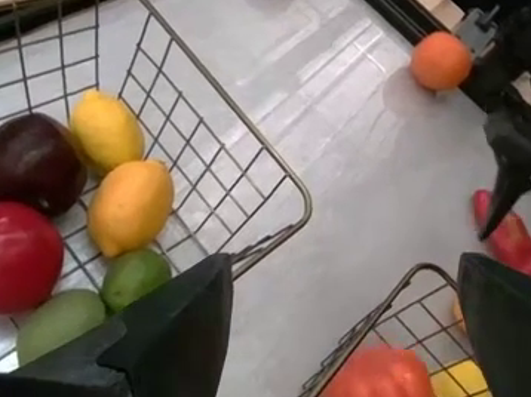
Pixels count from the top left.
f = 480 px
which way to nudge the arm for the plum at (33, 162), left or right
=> left
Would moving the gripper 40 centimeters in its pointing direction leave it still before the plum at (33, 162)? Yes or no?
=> no
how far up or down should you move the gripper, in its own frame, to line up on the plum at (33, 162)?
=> 3.2 centimeters down
